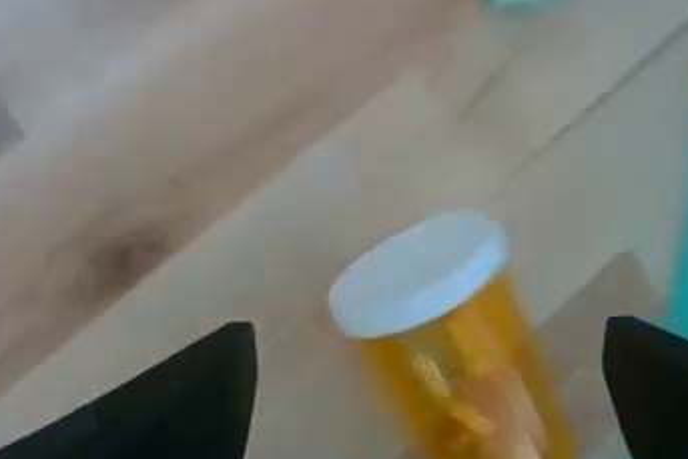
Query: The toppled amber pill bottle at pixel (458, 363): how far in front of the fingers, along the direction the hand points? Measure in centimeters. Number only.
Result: 3.5
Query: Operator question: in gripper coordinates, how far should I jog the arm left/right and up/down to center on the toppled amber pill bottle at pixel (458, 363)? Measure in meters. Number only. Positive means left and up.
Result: [-0.011, -0.024]
